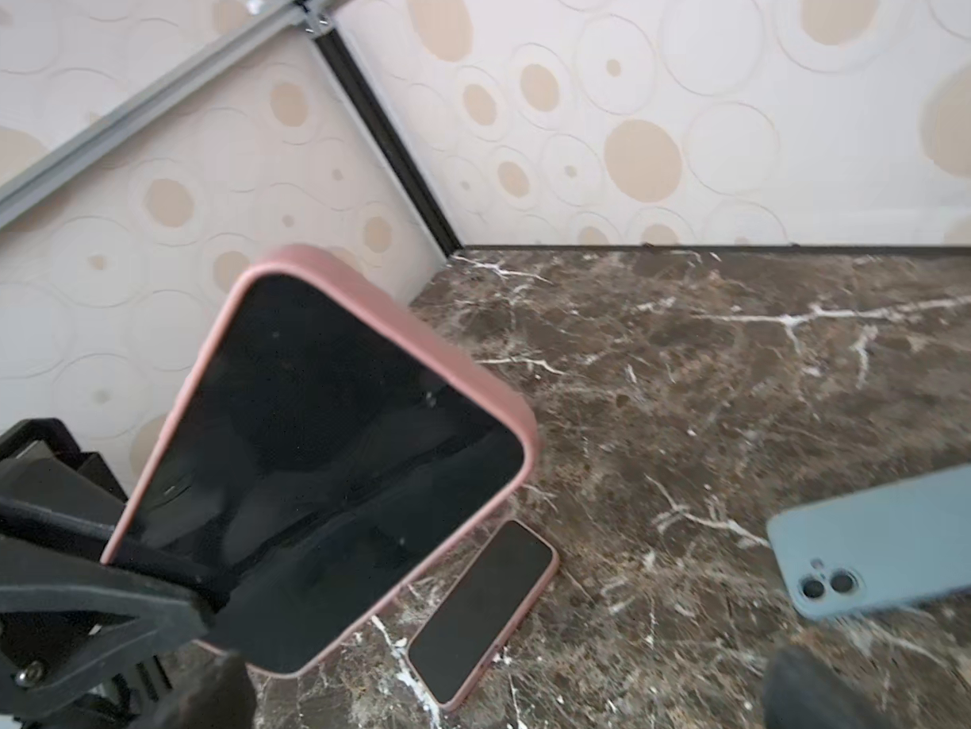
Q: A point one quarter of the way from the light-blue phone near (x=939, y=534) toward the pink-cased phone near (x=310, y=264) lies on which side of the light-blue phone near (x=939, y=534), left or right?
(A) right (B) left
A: (B) left
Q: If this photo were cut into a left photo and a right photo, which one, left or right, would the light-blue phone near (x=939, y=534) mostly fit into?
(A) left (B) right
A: (B) right
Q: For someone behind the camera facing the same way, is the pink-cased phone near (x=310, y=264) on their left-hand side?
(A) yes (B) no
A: (A) yes
